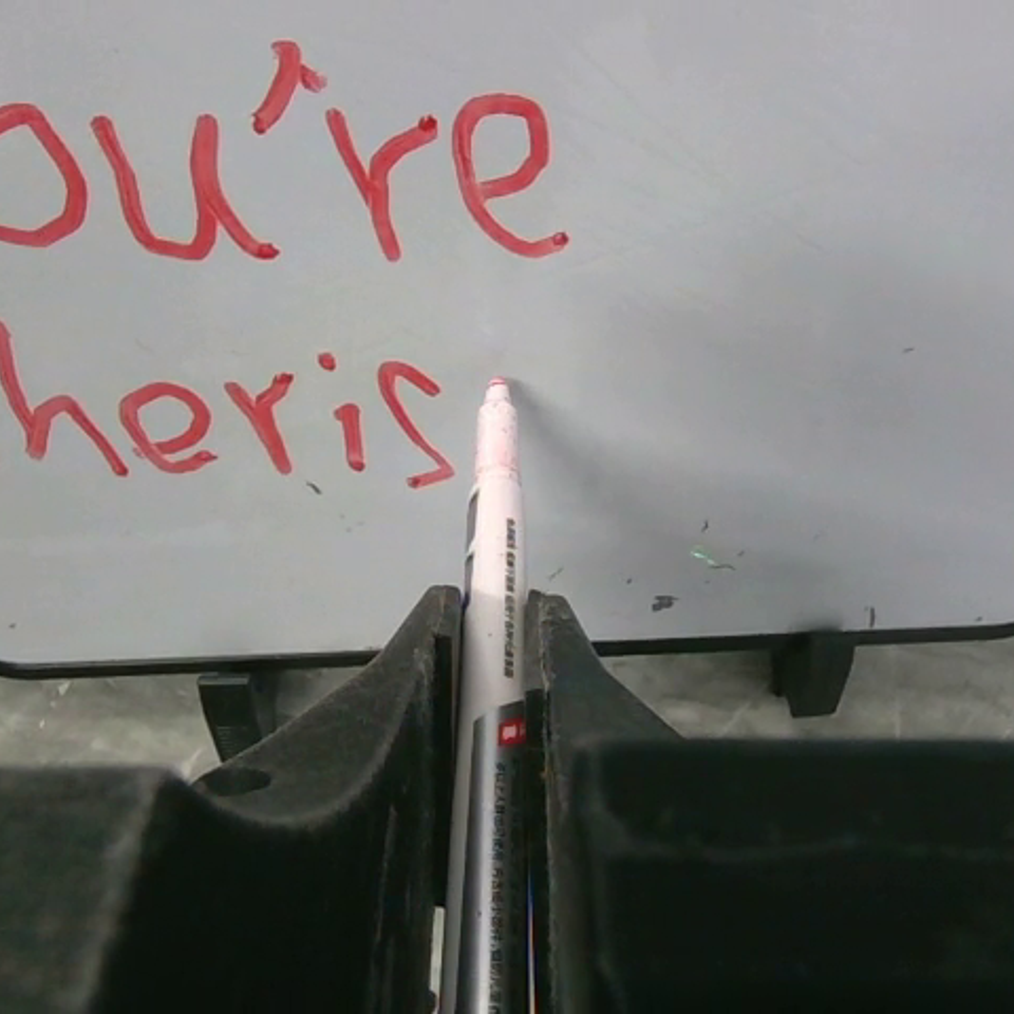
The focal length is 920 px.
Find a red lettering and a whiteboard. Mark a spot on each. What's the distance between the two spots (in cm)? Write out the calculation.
Red lettering: pixel (480, 191), depth ~ 16.2 cm
Whiteboard: pixel (841, 243), depth ~ 17.4 cm
Gap across the image ~ 6.8 cm
Depth gap = 17.4 - 16.2 = 1.2 cm
Straight-line distance = sqrt(gap across the image**2 + depth gap**2) = sqrt(6.8**2 + 1.2**2) = 6.9 cm
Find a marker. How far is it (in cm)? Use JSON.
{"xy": [486, 871], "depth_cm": 10.3}
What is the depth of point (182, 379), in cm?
18.3
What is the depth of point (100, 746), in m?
0.252
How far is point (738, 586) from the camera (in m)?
0.233
